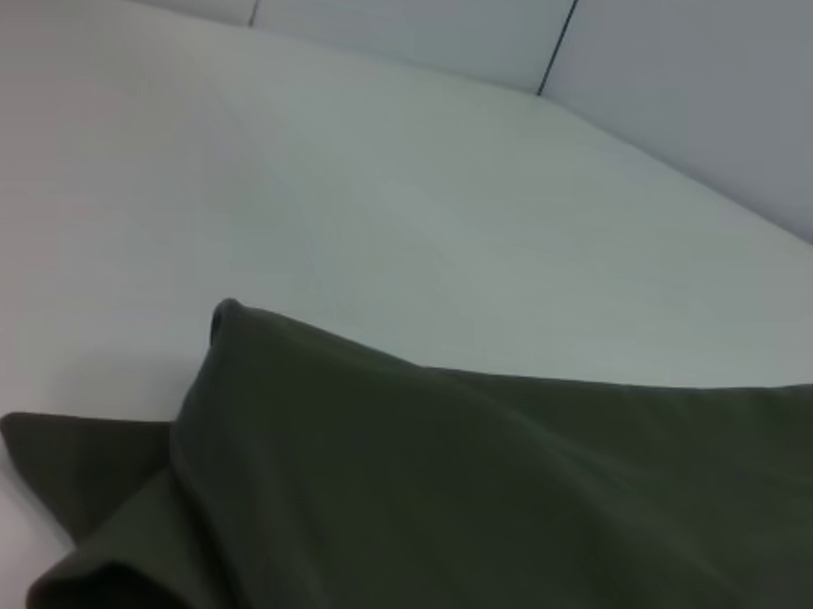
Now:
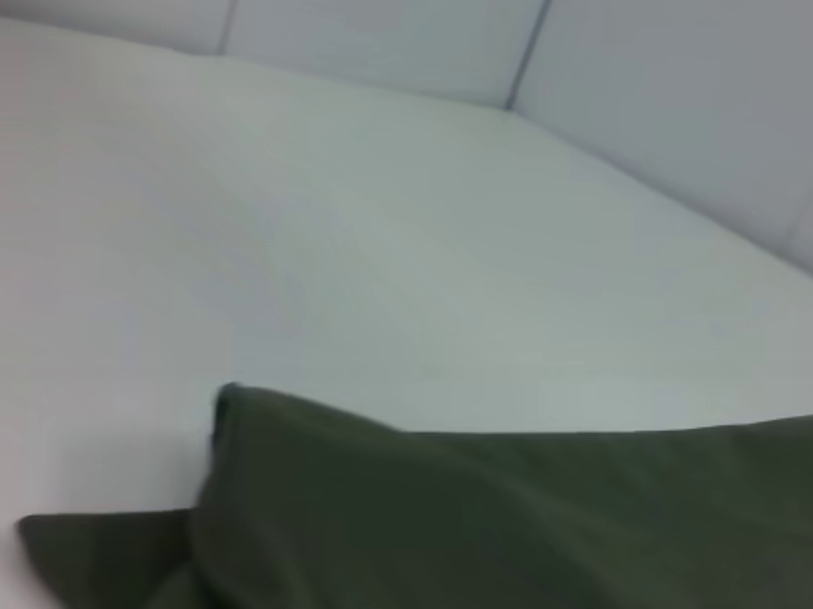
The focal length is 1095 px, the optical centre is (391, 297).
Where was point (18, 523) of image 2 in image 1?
[1, 420]
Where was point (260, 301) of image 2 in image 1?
[271, 246]
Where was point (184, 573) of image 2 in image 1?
[168, 473]
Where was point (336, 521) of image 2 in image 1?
[328, 432]
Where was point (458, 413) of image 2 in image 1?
[469, 360]
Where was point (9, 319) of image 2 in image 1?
[13, 244]
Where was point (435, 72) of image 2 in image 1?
[465, 53]
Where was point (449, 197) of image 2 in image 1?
[473, 167]
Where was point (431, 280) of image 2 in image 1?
[449, 239]
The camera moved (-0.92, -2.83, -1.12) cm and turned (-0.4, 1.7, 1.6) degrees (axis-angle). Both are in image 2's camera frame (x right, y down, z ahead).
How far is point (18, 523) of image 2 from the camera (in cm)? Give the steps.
In image 1: (1, 420)
Lens distortion: small
With the camera's turn undone = (1, 420) rotated by (0.4, -1.7, -1.6) degrees = (-32, 425)
Disparity in y = 425 - 523 = -98 px
Pixels from centre = 425 - 297 = 128 px
Depth = (focal length * move down - pixels from centre * move ahead) / disparity = (1095 * (-2.83) - 128 * (-1.12)) / (-98) = (-3098.85 - (-143.36)) / (-98) = -2955.49 / (-98) = 30.2 cm
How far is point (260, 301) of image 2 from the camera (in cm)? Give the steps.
In image 1: (271, 246)
Lens distortion: small
With the camera's turn undone = (271, 246) rotated by (0.4, -1.7, -1.6) degrees = (236, 242)
Disparity in y = 242 - 301 = -59 px
Pixels from centre = 242 - 297 = -55 px
Depth = (focal length * move down - pixels from centre * move ahead) / disparity = (1095 * (-2.83) - (-55) * (-1.12)) / (-59) = (-3098.85 - 61.6) / (-59) = -3160.45 / (-59) = 53.6 cm
